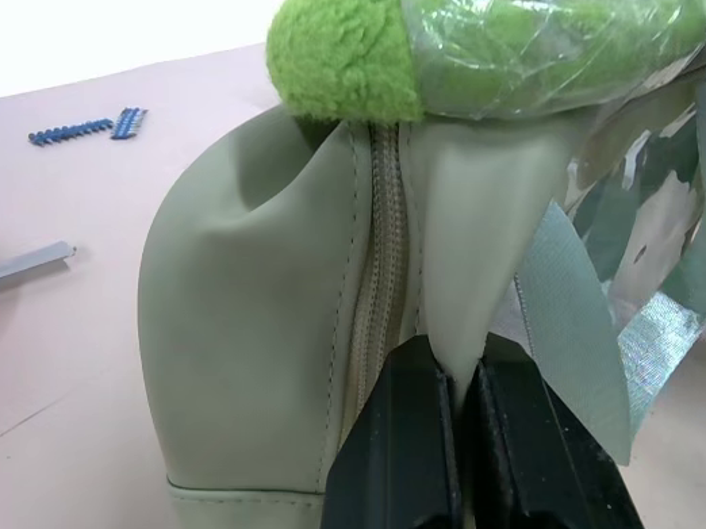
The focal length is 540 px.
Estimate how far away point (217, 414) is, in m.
0.12
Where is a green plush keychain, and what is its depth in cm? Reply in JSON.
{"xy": [355, 57], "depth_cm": 7.9}
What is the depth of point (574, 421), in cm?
6.8
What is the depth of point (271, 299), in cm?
10.4
